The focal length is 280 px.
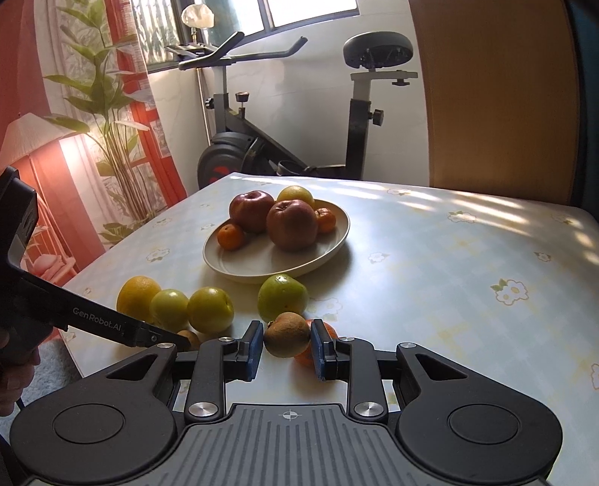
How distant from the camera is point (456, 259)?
29.2 cm

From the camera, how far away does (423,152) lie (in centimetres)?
103.9

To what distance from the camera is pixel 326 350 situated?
4.02 inches

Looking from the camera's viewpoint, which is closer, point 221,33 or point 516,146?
point 516,146

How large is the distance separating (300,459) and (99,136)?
0.977 meters

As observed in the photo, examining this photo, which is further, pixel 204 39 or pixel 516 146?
pixel 204 39

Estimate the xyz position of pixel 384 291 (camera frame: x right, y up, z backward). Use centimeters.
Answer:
(8.6, -4.8, -27.5)

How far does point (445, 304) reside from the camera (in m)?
0.241

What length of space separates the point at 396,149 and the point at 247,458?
120.9 centimetres

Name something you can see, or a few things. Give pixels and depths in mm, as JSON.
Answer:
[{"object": "small brown fruit", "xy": [287, 337], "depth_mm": 132}]

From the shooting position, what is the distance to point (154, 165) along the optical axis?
0.886m

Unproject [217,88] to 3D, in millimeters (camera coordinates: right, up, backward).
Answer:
(-325, 637, -995)

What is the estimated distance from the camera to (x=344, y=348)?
10.0 centimetres

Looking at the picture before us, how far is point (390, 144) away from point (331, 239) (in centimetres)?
90.3

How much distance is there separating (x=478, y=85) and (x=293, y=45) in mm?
852

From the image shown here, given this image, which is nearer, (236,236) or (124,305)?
(124,305)

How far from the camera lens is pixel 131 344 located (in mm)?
152

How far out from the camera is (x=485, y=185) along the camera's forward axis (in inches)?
17.72
